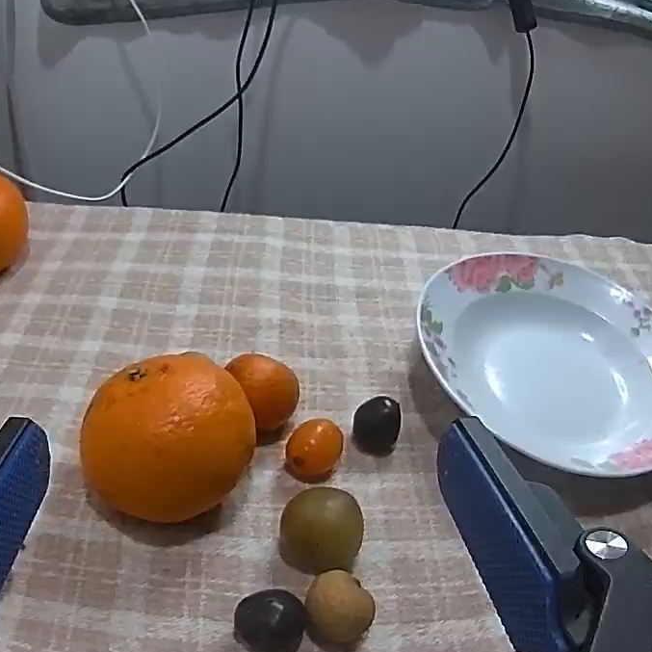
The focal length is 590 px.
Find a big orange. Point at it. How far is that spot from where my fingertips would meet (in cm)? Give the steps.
Where the fingertips would meet: at (243, 422), depth ≈ 13.1 cm
Big orange: at (166, 438), depth ≈ 21.1 cm
Ahead = object depth − fingertip depth = 21.1 − 13.1 = 8.0 cm
Right of the fingertips ≈ -2.9 cm
Down from the fingertips ≈ 2.8 cm
Distance = √(ahead² + right² + down²) = √(8.0² + (-2.9)² + 2.8²) = 9.0 cm
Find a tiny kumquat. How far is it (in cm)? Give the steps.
Pixel: (315, 446)
Edge pixels: (284, 450), (343, 450)
Span in the image = 343 − 284 = 59 px
Physical span ≈ 2.7 cm
Distance = focal length × physical span / span in the image = 590 × 2.7 / 59 = 27.0 cm
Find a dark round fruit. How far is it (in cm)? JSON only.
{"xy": [378, 423], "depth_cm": 26.7}
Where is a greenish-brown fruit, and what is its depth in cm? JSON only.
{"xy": [320, 530], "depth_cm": 20.9}
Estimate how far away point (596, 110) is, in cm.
54.2
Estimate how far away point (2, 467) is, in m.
0.093
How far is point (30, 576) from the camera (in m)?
0.204
